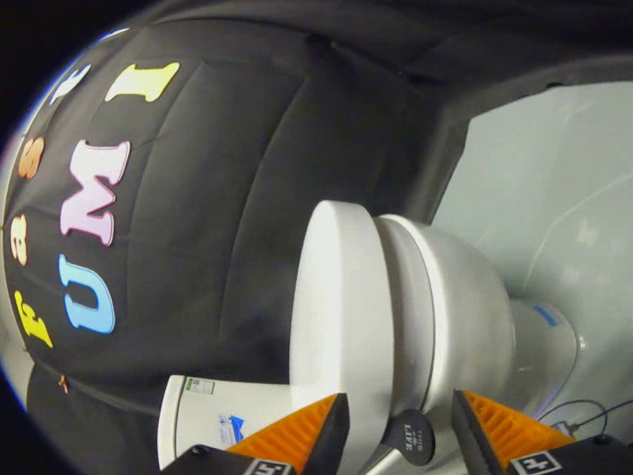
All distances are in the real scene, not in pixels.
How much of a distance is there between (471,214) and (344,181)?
1.287 ft

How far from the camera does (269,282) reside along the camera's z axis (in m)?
0.925

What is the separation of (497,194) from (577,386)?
52.9 cm

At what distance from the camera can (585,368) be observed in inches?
8.22

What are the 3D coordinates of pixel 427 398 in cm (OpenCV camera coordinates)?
(6.0, 10.9, 13.4)

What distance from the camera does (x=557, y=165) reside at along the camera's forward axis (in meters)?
0.392

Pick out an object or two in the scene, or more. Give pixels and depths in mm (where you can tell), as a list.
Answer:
- toilet lid (340,315)
- dark round tag (410,441)
- pale floor (601,211): 269 mm
- seat (410,315)

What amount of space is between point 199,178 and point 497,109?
906mm

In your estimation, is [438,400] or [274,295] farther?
[274,295]

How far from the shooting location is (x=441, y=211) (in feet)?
2.825

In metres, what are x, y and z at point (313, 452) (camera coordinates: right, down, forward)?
(-0.009, 0.086, 0.075)

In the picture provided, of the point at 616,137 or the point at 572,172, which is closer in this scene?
the point at 616,137

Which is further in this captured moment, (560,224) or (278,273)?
(278,273)

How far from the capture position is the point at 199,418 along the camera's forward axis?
42.4 centimetres

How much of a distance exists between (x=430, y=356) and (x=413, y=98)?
36.87 inches

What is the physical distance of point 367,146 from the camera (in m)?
0.841

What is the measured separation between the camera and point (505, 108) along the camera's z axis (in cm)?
62.0

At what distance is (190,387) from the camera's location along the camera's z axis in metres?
0.514
